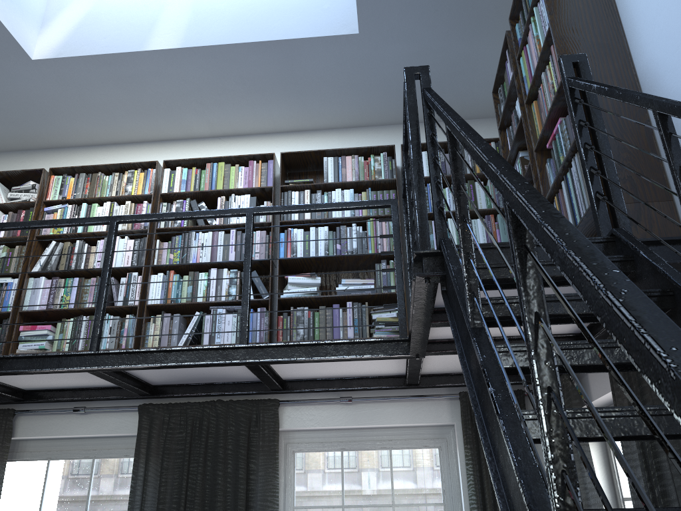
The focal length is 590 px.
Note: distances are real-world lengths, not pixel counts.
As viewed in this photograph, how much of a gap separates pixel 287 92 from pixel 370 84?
619 mm

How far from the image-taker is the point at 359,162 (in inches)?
171

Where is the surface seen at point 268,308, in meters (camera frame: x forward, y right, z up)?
(4.09, -0.50, -0.53)

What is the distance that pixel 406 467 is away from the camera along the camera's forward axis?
3814 mm

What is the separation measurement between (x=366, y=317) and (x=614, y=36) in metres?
2.18

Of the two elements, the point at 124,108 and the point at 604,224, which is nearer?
the point at 604,224

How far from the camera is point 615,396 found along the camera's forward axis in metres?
2.47

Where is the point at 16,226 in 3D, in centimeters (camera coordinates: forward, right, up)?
(358, -196, 3)

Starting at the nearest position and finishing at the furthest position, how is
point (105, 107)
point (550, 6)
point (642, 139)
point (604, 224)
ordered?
point (604, 224), point (642, 139), point (550, 6), point (105, 107)

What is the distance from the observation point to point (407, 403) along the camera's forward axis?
3.84 meters

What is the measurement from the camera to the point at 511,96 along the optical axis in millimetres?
3399

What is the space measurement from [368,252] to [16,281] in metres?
2.49

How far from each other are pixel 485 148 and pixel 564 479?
0.63 m

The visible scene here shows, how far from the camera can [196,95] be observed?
14.4 feet

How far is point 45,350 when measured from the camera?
3961mm

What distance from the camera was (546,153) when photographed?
2.87 meters

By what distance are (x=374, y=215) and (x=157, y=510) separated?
2321 mm

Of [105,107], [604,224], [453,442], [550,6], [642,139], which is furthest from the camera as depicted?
[105,107]

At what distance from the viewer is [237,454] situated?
3.69m

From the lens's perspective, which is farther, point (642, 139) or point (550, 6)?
point (550, 6)

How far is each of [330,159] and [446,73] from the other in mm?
1039

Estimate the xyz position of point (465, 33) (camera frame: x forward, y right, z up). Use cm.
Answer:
(387, 82, 130)

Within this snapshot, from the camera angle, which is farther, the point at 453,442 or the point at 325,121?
the point at 325,121
